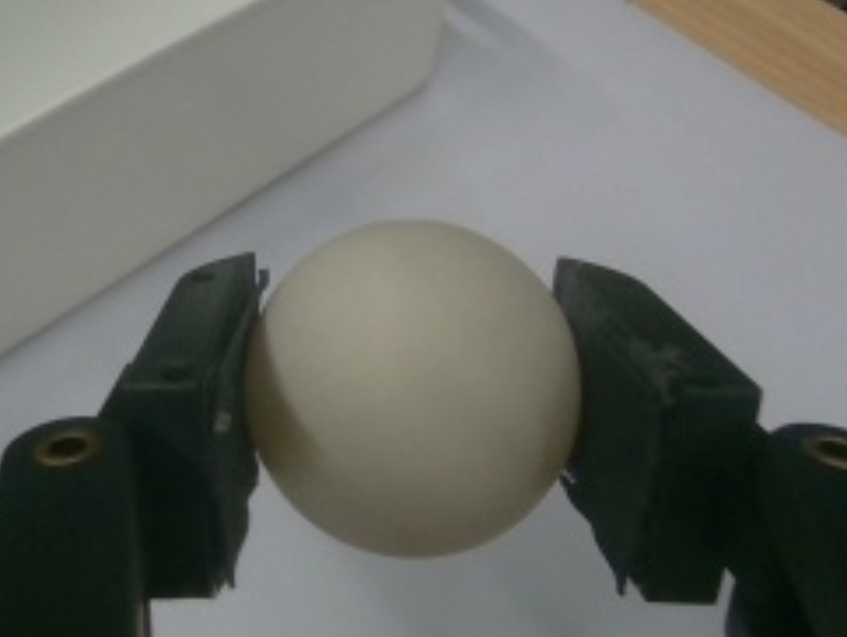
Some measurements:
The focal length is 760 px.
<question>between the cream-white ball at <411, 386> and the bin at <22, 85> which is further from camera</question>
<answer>The bin.</answer>
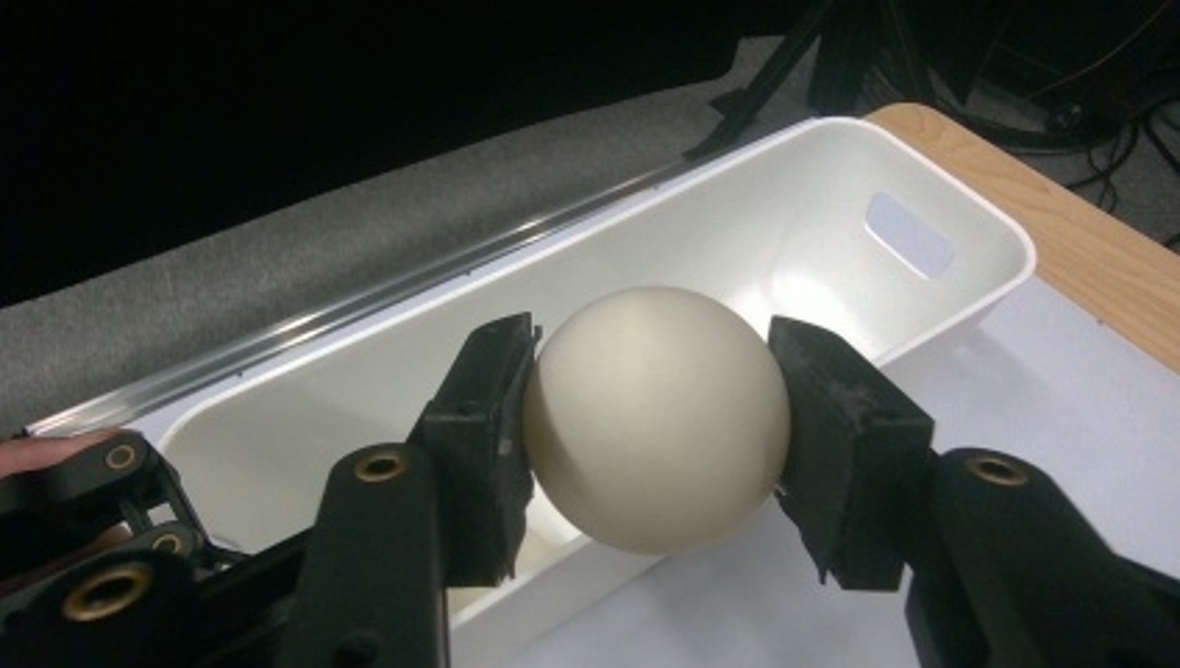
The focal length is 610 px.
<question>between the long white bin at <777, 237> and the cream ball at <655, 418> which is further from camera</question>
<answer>The long white bin.</answer>
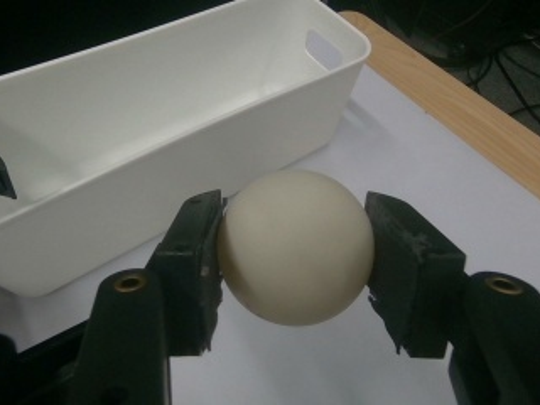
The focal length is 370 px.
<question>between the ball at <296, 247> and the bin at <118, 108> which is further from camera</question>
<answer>The bin.</answer>
